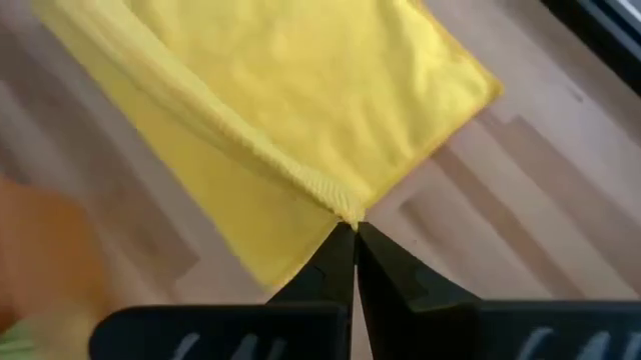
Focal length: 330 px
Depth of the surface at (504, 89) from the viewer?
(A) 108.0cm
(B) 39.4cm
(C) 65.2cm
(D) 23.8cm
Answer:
(D)
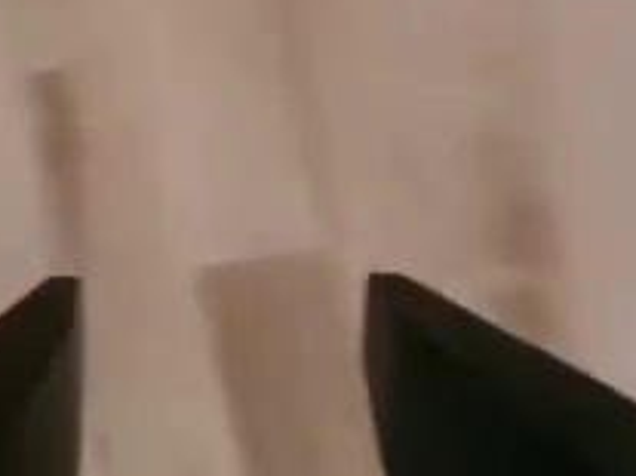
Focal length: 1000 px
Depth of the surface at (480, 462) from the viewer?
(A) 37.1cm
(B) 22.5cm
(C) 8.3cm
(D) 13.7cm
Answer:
(C)
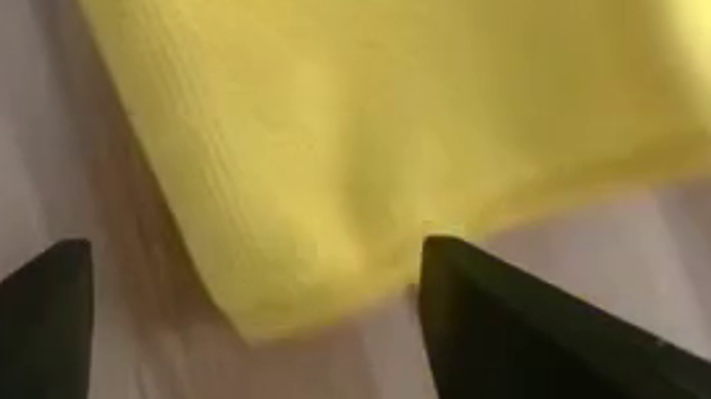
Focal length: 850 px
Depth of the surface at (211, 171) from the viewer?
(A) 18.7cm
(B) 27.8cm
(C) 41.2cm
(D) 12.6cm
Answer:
(D)
